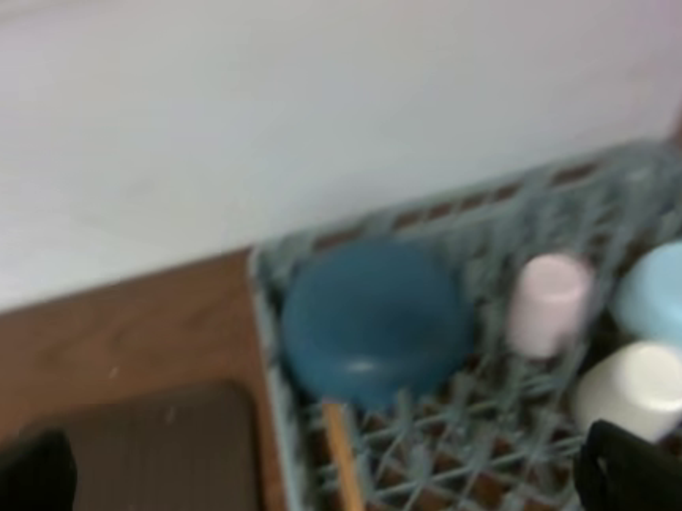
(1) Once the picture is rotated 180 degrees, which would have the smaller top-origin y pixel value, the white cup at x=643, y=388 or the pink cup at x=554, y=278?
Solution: the white cup
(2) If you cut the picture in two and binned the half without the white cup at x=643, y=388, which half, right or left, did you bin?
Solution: left
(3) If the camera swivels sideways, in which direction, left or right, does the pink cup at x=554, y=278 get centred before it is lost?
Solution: right
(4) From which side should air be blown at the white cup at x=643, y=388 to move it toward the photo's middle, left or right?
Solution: right
